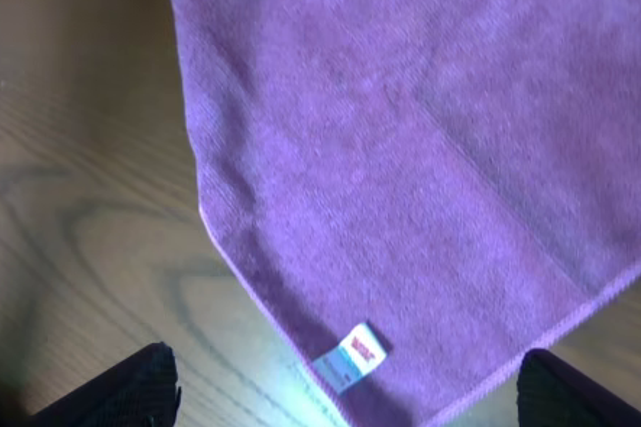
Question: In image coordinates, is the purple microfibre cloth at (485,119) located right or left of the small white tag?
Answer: Right

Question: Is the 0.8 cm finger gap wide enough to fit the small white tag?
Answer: No

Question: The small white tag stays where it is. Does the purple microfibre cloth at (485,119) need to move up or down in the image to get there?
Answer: Down

